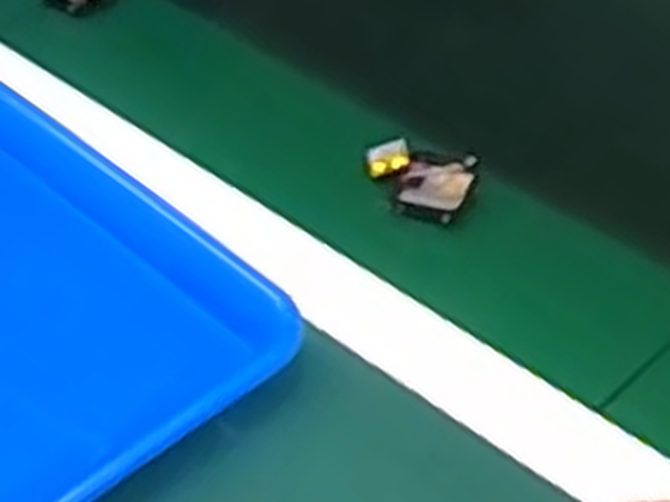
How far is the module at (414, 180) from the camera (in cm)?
66.7
